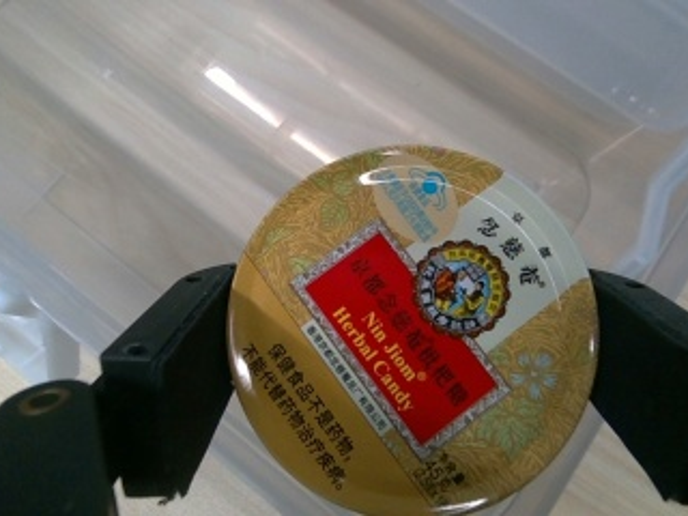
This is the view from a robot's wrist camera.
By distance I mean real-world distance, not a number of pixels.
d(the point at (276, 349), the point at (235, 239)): 0.154 metres.
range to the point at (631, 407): 0.075 metres.
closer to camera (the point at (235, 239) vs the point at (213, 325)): The point at (213, 325).
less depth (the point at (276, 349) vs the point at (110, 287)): The point at (276, 349).
